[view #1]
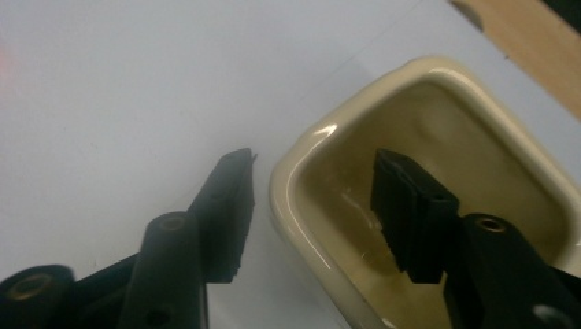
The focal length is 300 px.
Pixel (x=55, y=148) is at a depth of 18.4 cm.
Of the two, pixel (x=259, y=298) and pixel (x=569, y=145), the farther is pixel (x=569, y=145).
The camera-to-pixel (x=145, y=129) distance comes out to 19.3 cm.
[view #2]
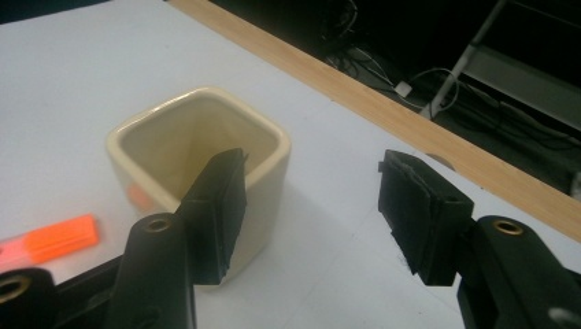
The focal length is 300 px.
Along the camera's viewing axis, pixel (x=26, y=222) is 22.8 cm out.
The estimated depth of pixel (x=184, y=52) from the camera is 40.7 cm.
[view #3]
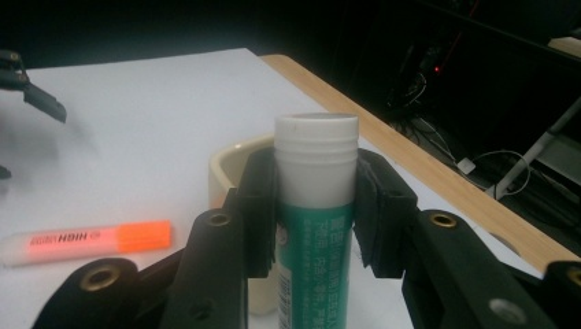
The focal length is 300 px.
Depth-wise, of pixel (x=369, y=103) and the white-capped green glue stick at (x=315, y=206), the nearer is the white-capped green glue stick at (x=315, y=206).
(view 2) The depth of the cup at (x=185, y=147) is 21.1 cm.
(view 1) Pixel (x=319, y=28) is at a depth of 22.3 cm.
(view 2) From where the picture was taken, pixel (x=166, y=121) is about 18.3 cm away.
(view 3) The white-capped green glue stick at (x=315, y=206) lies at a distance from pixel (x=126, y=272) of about 5.2 cm.
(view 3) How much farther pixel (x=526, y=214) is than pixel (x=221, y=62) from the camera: 89.1 cm.
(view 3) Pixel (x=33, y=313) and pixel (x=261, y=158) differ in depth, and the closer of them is pixel (x=261, y=158).
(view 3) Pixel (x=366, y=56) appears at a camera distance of 142.0 cm.
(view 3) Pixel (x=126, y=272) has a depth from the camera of 6.0 cm.
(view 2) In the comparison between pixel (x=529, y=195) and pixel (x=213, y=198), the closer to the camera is pixel (x=213, y=198).
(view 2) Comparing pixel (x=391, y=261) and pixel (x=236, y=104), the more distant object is pixel (x=391, y=261).
